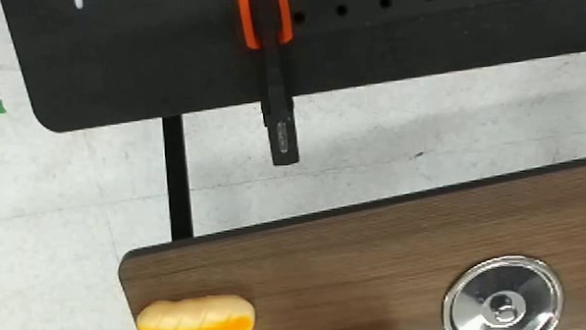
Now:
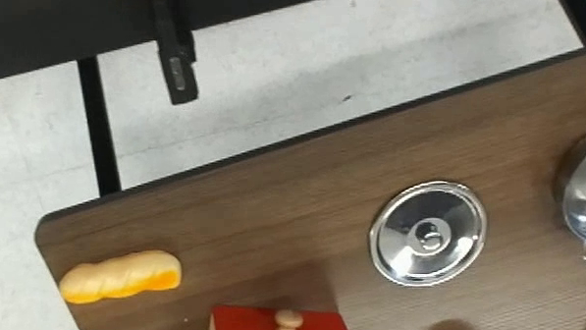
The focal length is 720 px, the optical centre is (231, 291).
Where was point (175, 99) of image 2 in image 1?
[277, 160]
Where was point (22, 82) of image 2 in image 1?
hidden
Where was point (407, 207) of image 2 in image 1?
[484, 278]
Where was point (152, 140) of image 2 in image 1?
[222, 178]
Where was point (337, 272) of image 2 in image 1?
out of view
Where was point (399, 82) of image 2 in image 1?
[474, 142]
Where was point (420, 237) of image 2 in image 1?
[494, 308]
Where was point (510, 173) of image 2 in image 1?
out of view
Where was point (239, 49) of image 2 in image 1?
[317, 97]
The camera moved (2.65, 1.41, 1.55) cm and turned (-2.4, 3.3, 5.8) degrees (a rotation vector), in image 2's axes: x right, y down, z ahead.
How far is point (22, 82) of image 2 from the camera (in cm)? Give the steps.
Same point in image 1: hidden, so can't triangulate
Depth by eye ~ 124.6 cm
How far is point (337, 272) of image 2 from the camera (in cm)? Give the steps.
Same point in image 1: out of view, so can't triangulate
Depth by eye ~ 62.2 cm
